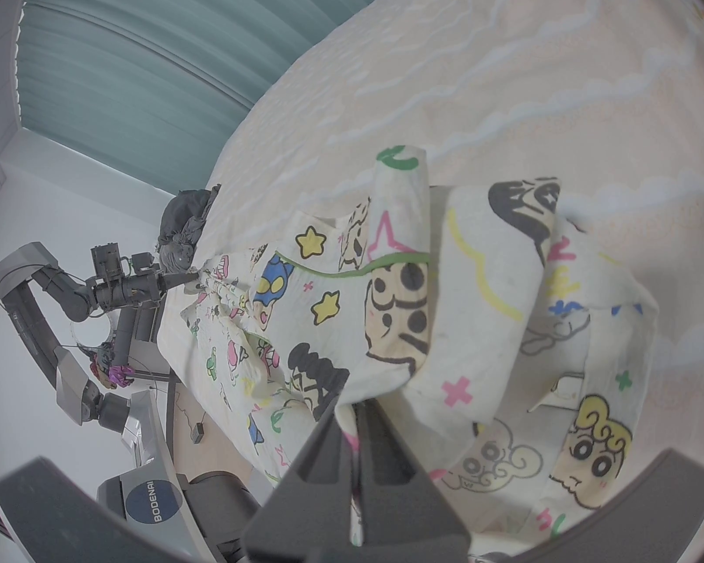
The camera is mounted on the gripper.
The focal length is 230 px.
Camera-wise, the spot at pixel column 248, row 107 or the spot at pixel column 201, row 321, which is closer?
Answer: the spot at pixel column 201, row 321
Estimate how far from the lens the spot at pixel column 241, row 83 is. Give it in inches. Don't use digits.
Answer: forty-four inches
How far from the camera would you say the spot at pixel column 210, row 401 is? Give it in inches. Don't use digits.
Answer: twelve inches
Quick one: depth of the spot at pixel column 237, row 411? Give it in inches. Don't use digits.
Answer: nine inches
What is the depth value of the spot at pixel column 143, row 212? Give it in inches. Don't use digits.
Answer: seventy-one inches
please estimate depth for the spot at pixel column 491, row 153
Give it in inches. Don't use digits.
Answer: five inches
